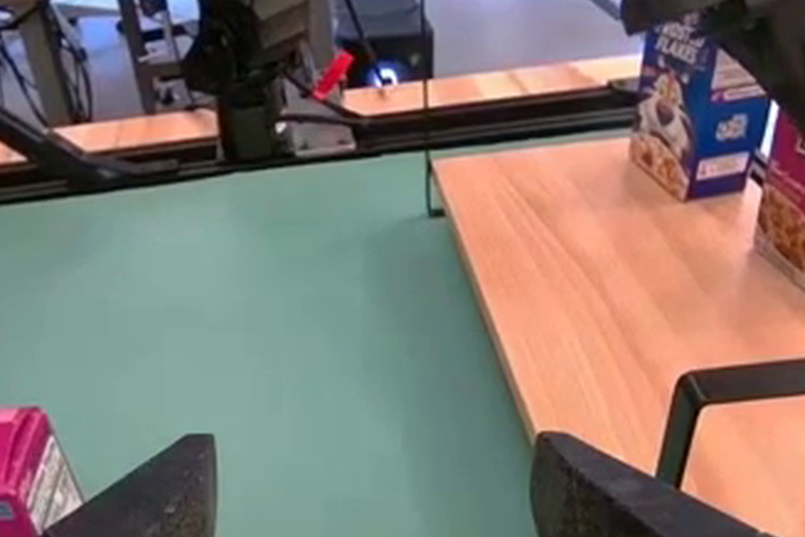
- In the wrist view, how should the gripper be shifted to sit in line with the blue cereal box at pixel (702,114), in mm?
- right 211 millimetres / up 14 millimetres
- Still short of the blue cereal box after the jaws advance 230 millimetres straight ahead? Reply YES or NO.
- YES
